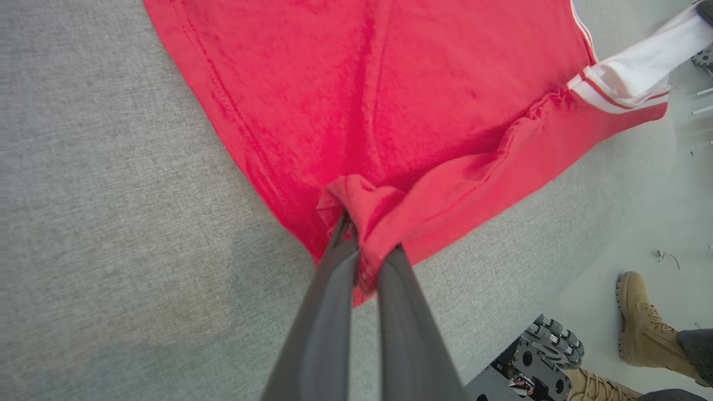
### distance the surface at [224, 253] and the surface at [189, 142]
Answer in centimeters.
5.6cm.

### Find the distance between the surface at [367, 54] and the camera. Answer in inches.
6.8in.

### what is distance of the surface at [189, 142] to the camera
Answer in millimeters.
129mm.

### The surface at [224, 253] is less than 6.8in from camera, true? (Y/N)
Y.

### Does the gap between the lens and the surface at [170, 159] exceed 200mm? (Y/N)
N.

